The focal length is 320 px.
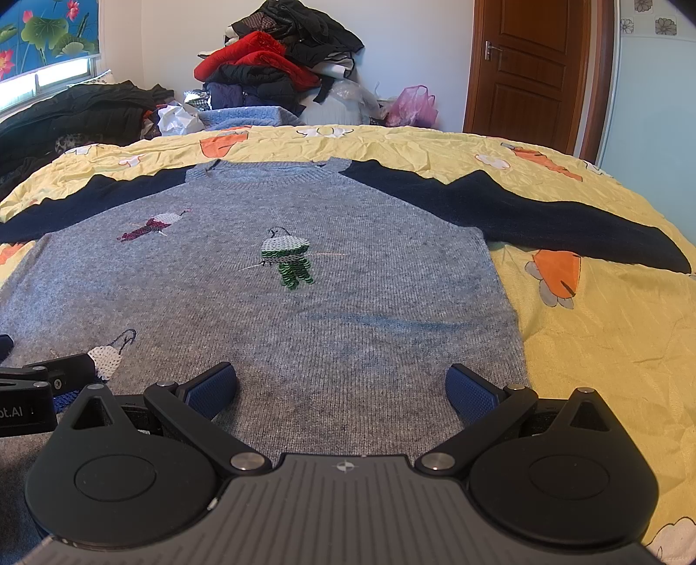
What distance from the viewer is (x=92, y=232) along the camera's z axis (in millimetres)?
254

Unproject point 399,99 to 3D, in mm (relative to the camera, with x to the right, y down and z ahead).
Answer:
(340, -1168, 1715)

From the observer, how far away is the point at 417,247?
232 millimetres

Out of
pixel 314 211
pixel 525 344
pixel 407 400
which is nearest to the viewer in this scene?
pixel 407 400

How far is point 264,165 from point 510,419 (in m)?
0.399

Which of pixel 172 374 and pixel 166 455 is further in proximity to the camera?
pixel 172 374

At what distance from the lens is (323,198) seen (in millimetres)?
297

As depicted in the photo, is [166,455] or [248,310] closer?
[166,455]

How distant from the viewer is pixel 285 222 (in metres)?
0.259

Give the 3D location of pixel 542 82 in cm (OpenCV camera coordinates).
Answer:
(137.3, -144.5, 158.6)

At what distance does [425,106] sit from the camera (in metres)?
1.708

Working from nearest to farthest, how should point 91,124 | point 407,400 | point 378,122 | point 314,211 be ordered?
point 407,400
point 314,211
point 91,124
point 378,122

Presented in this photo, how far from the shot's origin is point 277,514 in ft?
0.139

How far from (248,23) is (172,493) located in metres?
2.101

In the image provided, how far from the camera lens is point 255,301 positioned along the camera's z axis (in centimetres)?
18.4

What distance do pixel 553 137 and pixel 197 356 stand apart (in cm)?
257.7

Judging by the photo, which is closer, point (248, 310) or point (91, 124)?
point (248, 310)

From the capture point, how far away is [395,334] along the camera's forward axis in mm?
165

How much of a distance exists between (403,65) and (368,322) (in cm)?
227.5

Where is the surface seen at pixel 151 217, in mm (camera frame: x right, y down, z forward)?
(-193, -74, 277)

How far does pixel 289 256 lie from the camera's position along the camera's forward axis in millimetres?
222

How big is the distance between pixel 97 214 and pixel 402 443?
373 mm
